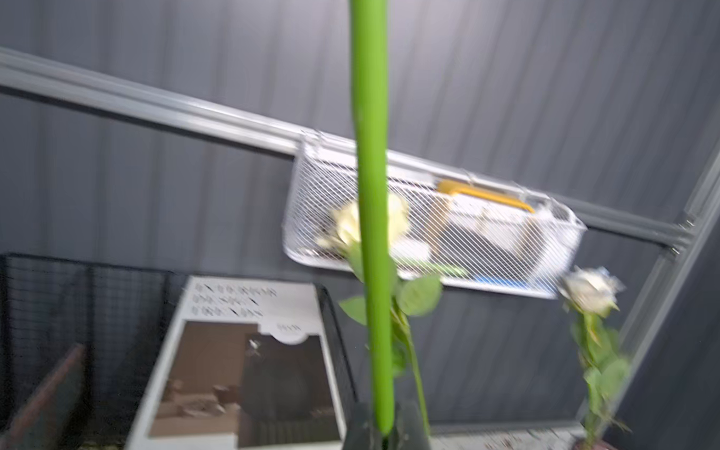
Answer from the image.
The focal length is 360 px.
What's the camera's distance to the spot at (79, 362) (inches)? about 19.5 in
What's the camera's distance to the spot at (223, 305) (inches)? about 18.1 in
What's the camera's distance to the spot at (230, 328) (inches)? about 16.7 in
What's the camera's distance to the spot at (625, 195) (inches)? about 23.8 in
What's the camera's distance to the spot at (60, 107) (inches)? about 16.4 in
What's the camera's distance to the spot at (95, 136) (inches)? about 17.1 in
